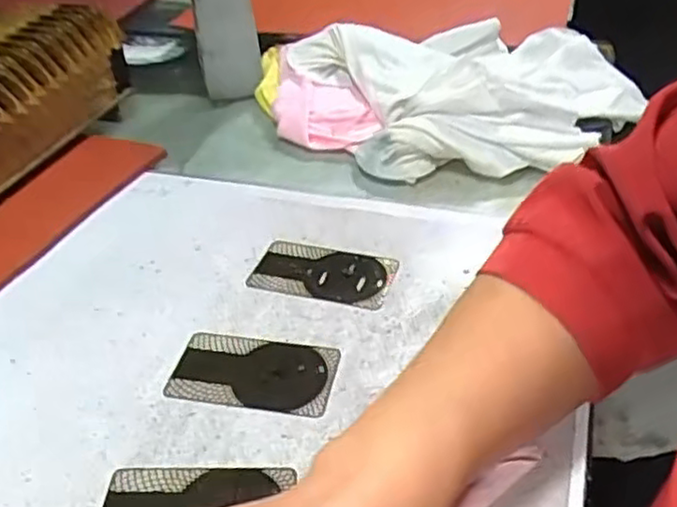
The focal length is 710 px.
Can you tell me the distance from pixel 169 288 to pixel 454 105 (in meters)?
0.242

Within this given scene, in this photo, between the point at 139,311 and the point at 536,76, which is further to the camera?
the point at 536,76

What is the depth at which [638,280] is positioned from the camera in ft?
0.948

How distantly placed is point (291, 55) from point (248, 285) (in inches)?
11.22

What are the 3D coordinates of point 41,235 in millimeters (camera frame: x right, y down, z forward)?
(-223, -14, 527)

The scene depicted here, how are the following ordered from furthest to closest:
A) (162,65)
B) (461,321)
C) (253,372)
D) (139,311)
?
1. (162,65)
2. (139,311)
3. (253,372)
4. (461,321)

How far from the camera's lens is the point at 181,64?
784 millimetres

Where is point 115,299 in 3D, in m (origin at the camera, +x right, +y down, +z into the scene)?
(-0.137, 0.029, 0.432)

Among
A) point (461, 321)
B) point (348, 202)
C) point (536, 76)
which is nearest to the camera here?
point (461, 321)

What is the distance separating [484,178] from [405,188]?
2.29 inches

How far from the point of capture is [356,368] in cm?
37.6

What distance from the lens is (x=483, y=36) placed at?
64.0 centimetres

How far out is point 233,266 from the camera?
45.5 centimetres

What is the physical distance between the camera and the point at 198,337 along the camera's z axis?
402 millimetres

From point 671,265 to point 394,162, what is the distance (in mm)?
270

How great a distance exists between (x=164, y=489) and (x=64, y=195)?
292 mm

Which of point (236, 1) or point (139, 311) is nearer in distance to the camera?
point (139, 311)

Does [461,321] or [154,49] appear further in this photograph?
[154,49]

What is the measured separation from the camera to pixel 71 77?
1.872 feet

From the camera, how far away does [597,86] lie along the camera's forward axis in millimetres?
606

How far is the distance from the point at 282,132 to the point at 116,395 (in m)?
0.297

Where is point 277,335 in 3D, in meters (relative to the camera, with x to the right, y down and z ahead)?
(-0.035, 0.046, 0.402)

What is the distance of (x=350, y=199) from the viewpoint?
510 mm
